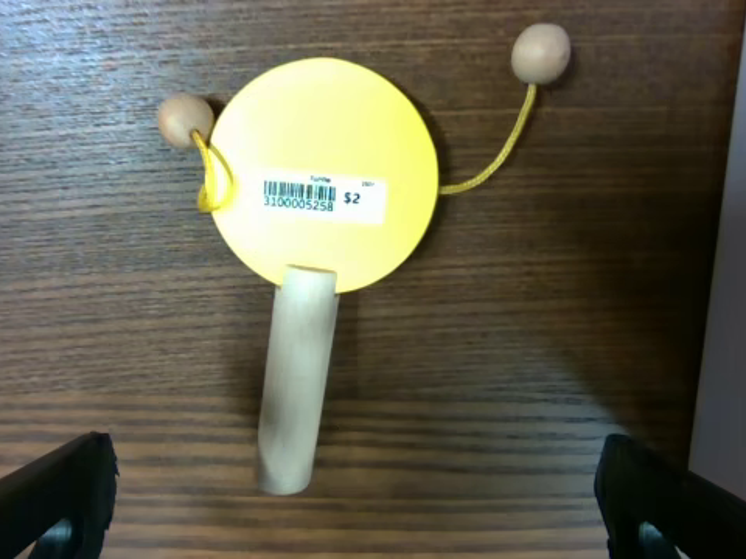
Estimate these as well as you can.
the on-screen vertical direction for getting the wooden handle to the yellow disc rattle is up
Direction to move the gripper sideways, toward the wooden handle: left.
